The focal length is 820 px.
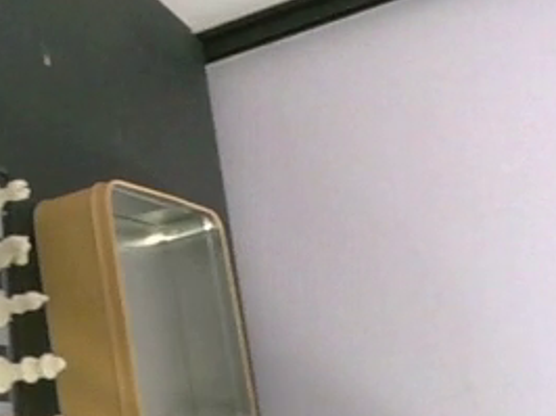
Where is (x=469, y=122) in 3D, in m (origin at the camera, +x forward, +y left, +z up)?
(0.855, -0.191, 0.085)

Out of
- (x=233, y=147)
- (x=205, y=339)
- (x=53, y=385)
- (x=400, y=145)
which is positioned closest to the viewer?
(x=53, y=385)

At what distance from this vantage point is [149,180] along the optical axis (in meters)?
0.700

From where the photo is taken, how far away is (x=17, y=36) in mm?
563

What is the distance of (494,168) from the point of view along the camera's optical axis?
83.6 centimetres

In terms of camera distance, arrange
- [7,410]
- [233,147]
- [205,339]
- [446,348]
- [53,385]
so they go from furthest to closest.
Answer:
[233,147]
[446,348]
[205,339]
[53,385]
[7,410]

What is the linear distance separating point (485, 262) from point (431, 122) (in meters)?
0.156

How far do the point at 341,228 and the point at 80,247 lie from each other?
415 millimetres

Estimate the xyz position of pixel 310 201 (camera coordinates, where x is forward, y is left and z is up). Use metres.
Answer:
(0.893, -0.033, 0.006)

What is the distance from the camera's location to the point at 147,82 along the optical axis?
0.750 m

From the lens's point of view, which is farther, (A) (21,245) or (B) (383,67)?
(B) (383,67)

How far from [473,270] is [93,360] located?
0.449 meters

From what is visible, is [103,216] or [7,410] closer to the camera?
[7,410]

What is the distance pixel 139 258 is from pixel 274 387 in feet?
0.926

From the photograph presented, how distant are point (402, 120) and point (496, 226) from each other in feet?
0.489

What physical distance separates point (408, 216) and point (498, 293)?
11.8cm

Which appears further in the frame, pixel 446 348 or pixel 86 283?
pixel 446 348

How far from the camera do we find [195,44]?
90.1cm

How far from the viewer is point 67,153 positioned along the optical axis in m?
0.583

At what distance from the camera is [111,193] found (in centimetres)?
54.3

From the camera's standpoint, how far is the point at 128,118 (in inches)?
27.24

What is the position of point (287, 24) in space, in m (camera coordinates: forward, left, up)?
(0.927, -0.009, 0.202)

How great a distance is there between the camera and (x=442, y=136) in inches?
33.89
